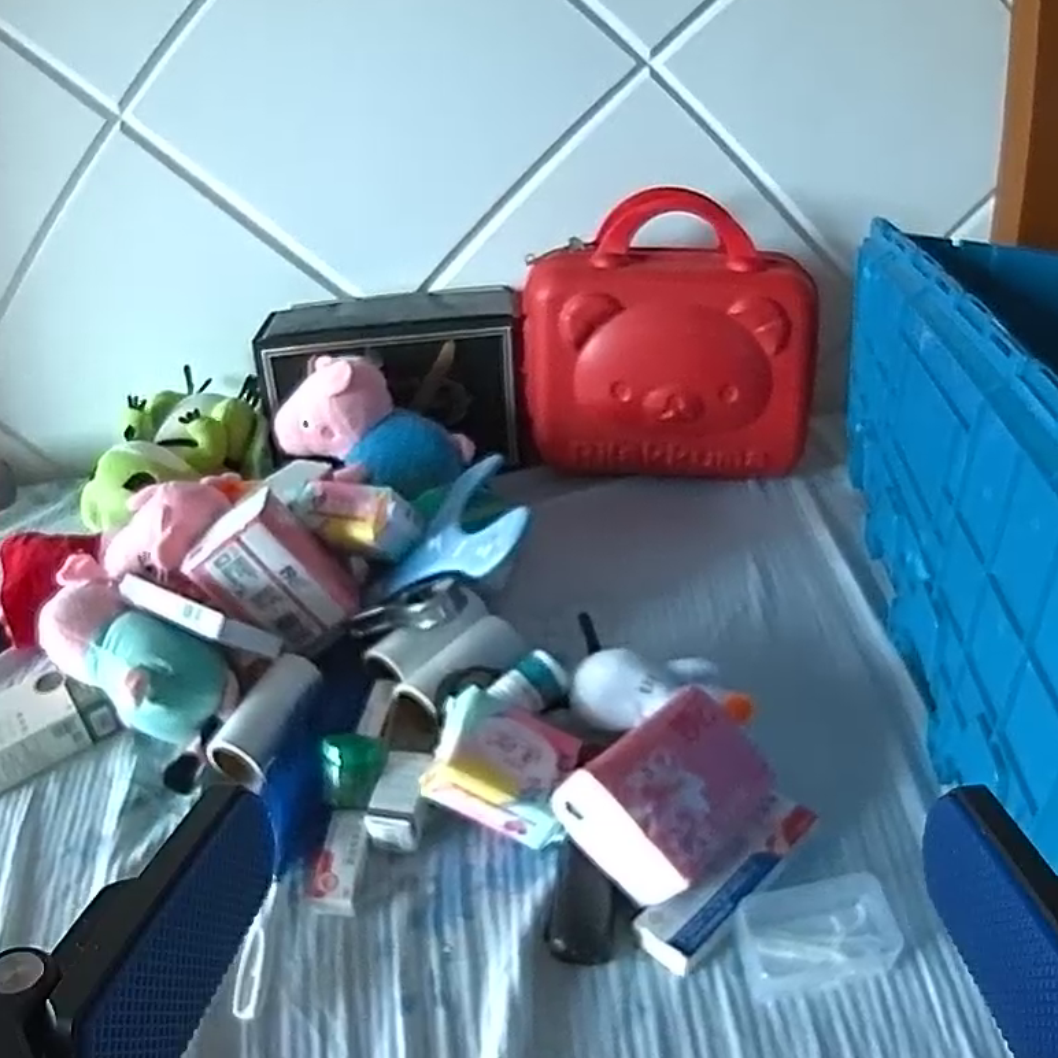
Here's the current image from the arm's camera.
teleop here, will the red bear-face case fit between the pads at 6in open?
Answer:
No
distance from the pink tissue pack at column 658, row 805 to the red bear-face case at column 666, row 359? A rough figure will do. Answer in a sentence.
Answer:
In the real scene, the pink tissue pack at column 658, row 805 and the red bear-face case at column 666, row 359 are separated by 19in, point to point.
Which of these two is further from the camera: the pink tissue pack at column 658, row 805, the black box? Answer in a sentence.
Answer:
Seen from the camera, of the pink tissue pack at column 658, row 805 and the black box the further one is the black box.
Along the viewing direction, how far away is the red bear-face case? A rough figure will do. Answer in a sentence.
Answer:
The red bear-face case sits 32in from the camera.
